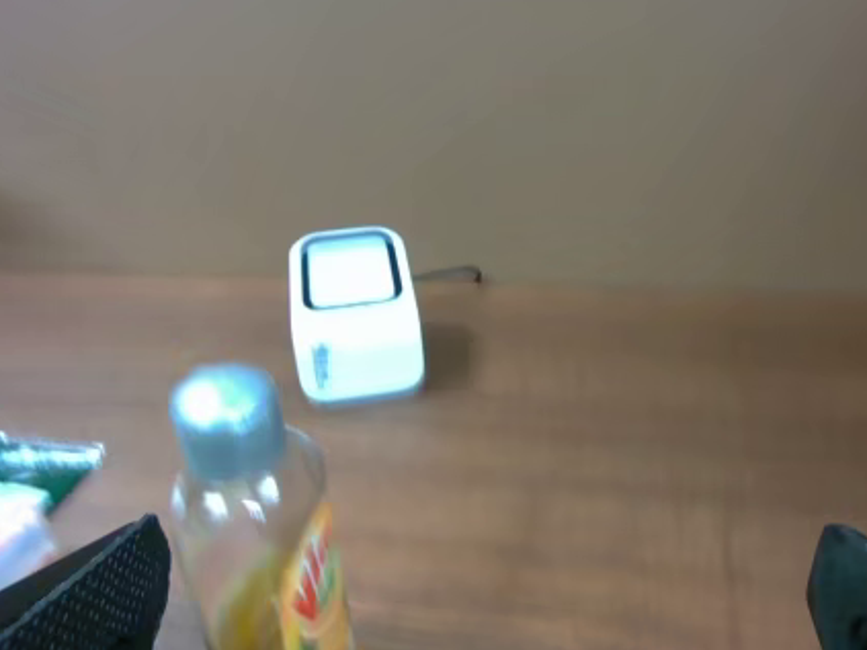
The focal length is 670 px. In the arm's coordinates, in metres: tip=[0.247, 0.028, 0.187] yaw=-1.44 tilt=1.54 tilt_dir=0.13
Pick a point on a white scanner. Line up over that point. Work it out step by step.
White scanner: pixel (357, 331)
Going straight down, the gripper lands: below the picture
Gap right in the picture ≈ -0.097 m
Gap up in the picture ≈ 0.338 m
Picture right, in the arm's axes = (cos(yaw), sin(yaw)) = (cos(-1.44), sin(-1.44)) = (0.130, -0.991)
Picture up, in the arm's axes = (-sin(yaw), cos(yaw)) = (0.991, 0.130)
Move = gap right * picture right + gap up * picture up = -0.097 * (0.130, -0.991) + 0.338 * (0.991, 0.130) = (0.322, 0.140) m
Goal = tip + move = (0.247, 0.028) + (0.322, 0.140) = (0.569, 0.168) m
Distance to move = sqrt(0.322^2 + 0.140^2) = 0.351 m
Lined up to begin with (within 0.02 m)? 0.351 >= 0.02, so no
